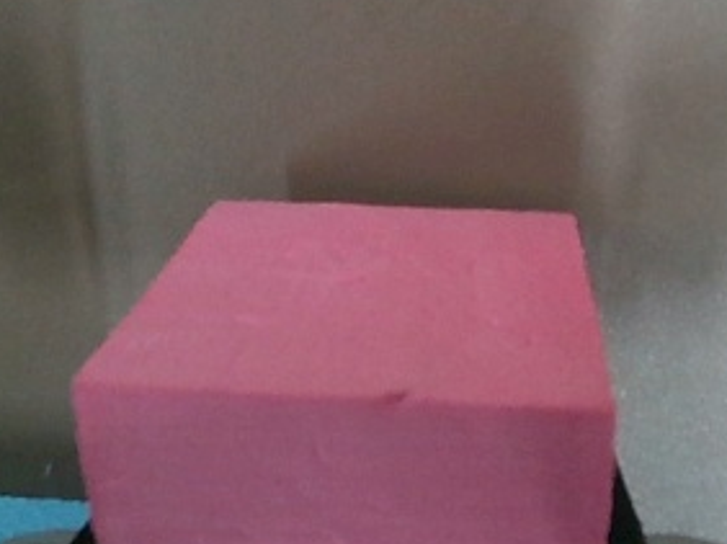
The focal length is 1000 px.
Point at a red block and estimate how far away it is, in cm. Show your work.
Location: (346, 416)
Edge pixels: (86, 474), (612, 474)
Apparent size = 612 − 86 = 526 px
True size ≈ 5.9 cm
Distance = focal length × true size / apparent size = 1000 × 5.9 / 526 = 11.2 cm
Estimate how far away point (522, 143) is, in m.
0.16
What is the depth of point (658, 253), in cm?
16.7
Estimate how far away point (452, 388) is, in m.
0.11
